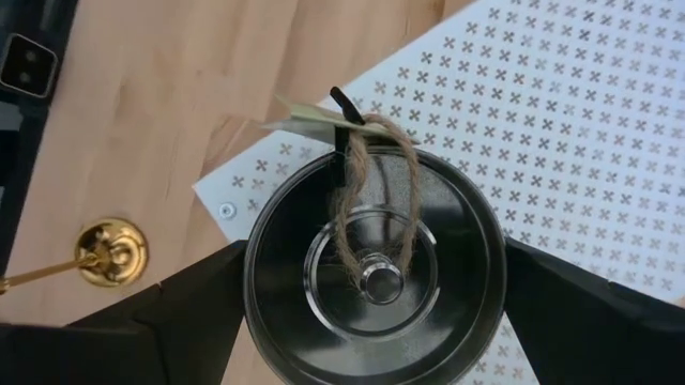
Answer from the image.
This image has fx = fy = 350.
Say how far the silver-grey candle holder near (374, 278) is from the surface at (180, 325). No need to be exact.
44 millimetres.
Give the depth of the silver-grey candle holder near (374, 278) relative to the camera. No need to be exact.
87 millimetres.
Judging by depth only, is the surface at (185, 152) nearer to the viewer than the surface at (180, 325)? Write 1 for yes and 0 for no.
0
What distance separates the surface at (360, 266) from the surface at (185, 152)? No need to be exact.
287 millimetres.
